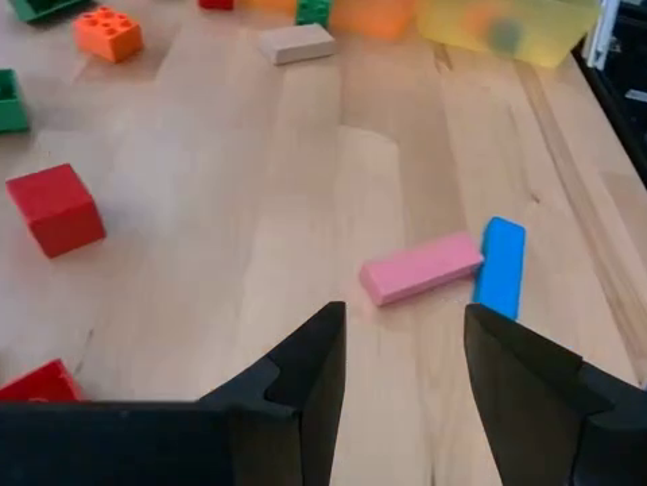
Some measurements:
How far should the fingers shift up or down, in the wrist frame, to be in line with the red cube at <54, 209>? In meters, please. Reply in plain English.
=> The red cube at <54, 209> is 0.002 m up.
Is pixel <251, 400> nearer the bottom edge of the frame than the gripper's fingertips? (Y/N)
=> Y.
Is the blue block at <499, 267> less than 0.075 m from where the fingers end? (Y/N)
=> N.
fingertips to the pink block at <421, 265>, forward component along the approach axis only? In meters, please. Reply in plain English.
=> 0.141 m forward.
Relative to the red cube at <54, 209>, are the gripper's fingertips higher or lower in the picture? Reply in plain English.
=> The gripper's fingertips are lower in the picture.
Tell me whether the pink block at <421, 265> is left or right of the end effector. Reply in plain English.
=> Pretty sure it's right.
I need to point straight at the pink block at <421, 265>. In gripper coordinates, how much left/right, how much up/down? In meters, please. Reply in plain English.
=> Aligning the claw with the pink block at <421, 265> in the tool frame takes 0.028 m to the right and 0.042 m down.
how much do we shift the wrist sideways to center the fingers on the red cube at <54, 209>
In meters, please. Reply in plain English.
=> Best guess: 0.153 m to the left.
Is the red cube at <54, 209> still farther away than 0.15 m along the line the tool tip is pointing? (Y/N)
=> N.
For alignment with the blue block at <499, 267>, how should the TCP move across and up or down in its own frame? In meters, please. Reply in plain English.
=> Go 0.078 m to the right and 0.048 m down.
